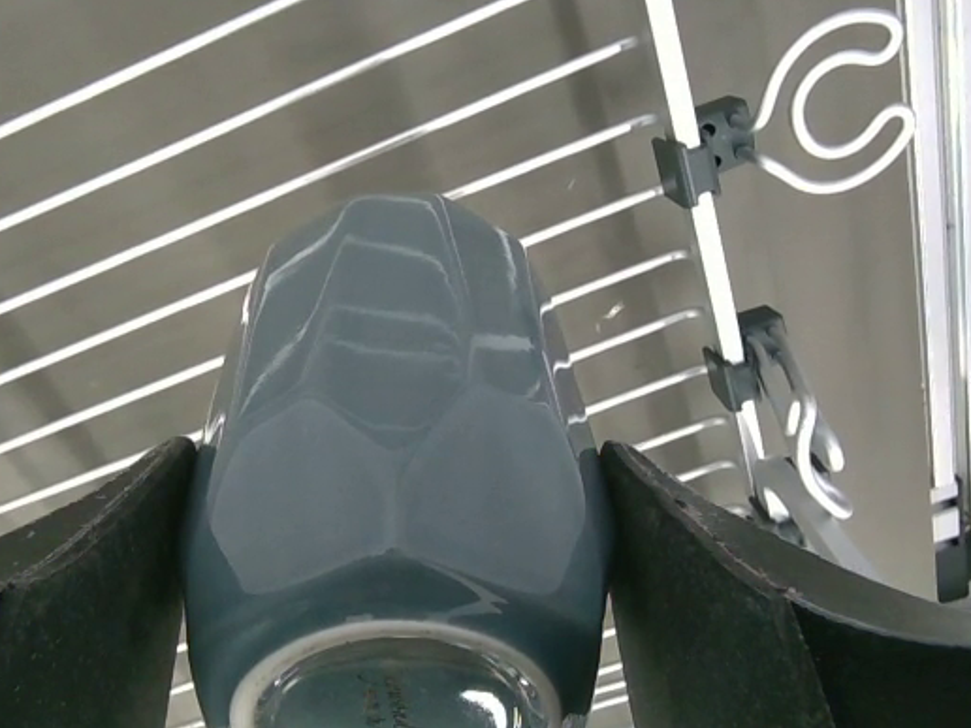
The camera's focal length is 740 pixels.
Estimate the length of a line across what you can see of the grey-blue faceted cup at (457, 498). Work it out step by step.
Real size ≈ 6.9 cm
Opposite edges: (191, 498), (610, 498)
Size in the image = 610 - 191 = 419 px
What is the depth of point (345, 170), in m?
0.271
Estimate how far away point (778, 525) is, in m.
0.251
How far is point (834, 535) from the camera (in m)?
0.206
